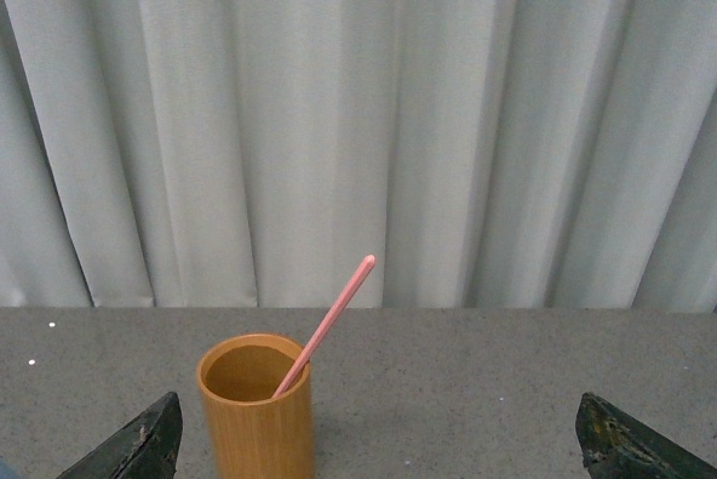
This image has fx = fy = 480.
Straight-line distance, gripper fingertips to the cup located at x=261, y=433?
24.3 centimeters

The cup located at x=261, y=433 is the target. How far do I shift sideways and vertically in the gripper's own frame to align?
left: 5.5 centimeters / down: 17.4 centimeters

